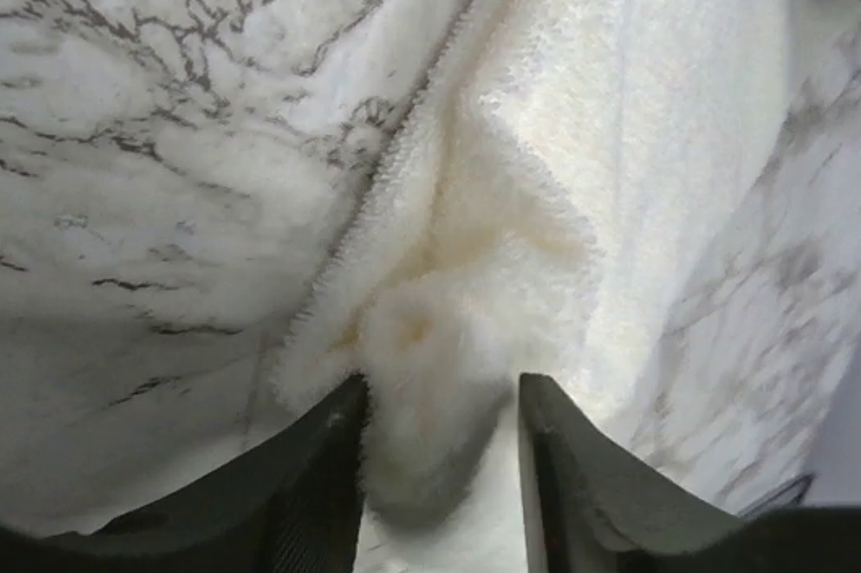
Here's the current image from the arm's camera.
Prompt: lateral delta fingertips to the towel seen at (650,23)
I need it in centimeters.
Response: Just about 4.8 cm to the right.

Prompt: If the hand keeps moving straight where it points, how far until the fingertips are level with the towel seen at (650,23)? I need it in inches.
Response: The towel seen at (650,23) is 2.9 in ahead.

